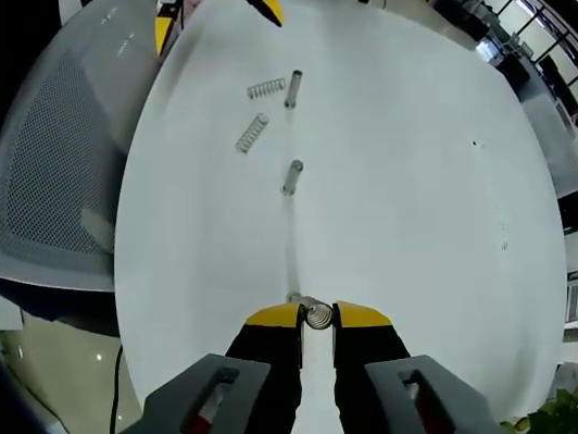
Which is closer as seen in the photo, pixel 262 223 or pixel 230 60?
pixel 262 223

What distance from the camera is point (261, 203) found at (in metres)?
0.241

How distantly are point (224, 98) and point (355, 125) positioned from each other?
0.181m

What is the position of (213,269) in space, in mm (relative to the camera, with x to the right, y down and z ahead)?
(-76, 52, 218)

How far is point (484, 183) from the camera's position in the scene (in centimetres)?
30.8

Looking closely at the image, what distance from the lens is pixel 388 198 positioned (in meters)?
0.266

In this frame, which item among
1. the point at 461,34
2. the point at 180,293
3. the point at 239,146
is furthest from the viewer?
the point at 461,34

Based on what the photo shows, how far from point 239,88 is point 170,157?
13.1 centimetres

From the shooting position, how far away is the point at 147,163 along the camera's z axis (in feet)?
0.763

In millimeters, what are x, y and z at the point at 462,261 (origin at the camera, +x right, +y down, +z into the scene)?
(248, 69, 261)

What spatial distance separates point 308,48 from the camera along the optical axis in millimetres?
317

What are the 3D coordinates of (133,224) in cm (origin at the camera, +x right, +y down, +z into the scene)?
(-17.4, 1.1, 21.4)

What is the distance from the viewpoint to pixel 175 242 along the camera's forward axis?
218 mm

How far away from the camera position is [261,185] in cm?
24.6

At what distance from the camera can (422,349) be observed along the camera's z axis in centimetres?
22.3

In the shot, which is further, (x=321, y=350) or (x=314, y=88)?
(x=314, y=88)

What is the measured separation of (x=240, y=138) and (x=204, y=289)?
171mm

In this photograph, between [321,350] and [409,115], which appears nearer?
[321,350]

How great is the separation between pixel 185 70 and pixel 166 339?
14.06 inches

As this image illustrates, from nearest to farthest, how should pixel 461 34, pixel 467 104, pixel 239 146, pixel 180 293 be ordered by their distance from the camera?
pixel 180 293 < pixel 239 146 < pixel 467 104 < pixel 461 34

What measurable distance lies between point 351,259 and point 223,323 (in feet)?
0.493

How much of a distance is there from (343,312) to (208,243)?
0.544ft

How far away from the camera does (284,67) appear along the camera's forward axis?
0.972 ft
